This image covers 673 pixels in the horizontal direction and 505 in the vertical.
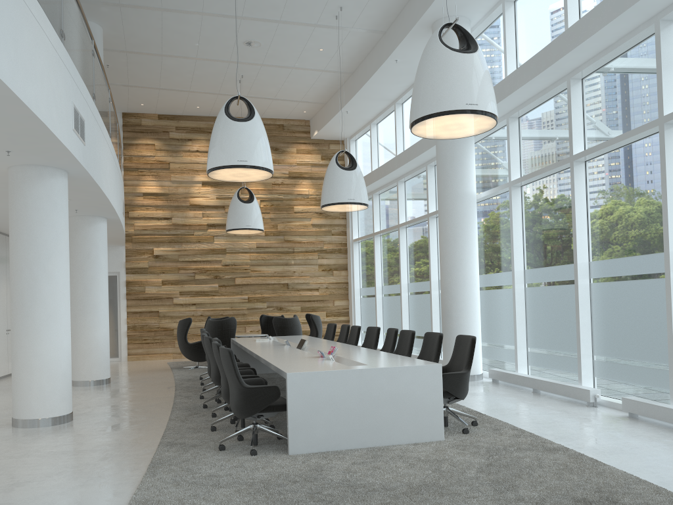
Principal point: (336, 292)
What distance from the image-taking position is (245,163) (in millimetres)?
7309

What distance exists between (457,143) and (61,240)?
20.6 ft

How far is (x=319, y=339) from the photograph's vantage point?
1019 centimetres

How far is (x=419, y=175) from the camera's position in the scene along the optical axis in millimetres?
13022

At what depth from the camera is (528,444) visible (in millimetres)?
5297

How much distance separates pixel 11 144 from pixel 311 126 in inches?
453

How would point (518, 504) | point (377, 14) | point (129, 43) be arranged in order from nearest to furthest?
point (518, 504)
point (377, 14)
point (129, 43)

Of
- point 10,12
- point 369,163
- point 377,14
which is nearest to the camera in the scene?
point 10,12

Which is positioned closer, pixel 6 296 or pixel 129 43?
pixel 129 43

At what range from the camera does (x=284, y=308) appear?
16.6 m

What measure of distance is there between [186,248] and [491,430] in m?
11.9

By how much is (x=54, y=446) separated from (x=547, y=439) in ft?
15.8

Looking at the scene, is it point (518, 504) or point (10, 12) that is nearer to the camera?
point (518, 504)

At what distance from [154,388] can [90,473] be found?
5.22 meters

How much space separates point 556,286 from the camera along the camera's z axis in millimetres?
8329

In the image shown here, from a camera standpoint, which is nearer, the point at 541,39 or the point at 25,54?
the point at 25,54

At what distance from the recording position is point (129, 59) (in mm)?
12438

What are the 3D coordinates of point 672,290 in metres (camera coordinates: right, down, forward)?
(3.47, -0.03, 6.04)

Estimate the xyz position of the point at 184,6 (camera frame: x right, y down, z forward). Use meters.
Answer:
(-2.70, -5.07, 10.35)

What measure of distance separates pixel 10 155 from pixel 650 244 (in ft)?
23.7

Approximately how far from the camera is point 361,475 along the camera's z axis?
4508 millimetres

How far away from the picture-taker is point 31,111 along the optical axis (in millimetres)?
5089

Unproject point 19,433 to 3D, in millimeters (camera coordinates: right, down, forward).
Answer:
(-3550, 1575, 6526)
